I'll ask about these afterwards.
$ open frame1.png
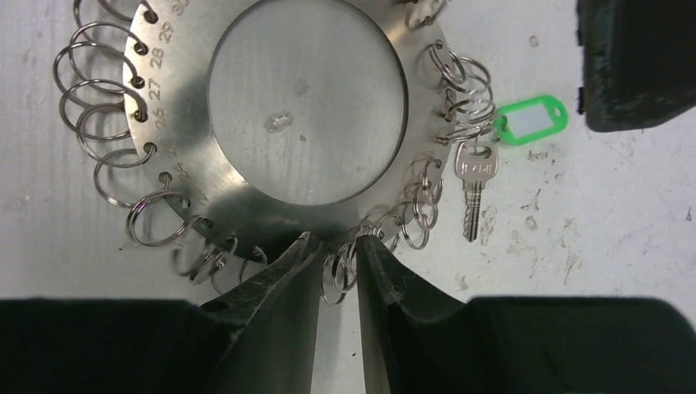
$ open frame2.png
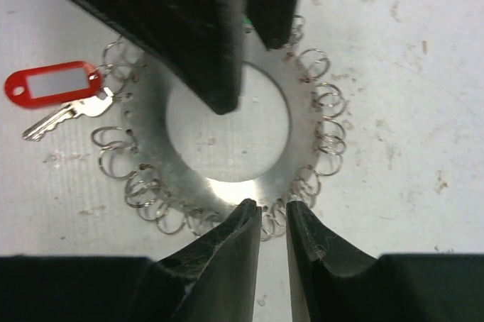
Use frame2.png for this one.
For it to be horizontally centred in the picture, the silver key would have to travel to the right.
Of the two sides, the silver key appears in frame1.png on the right.
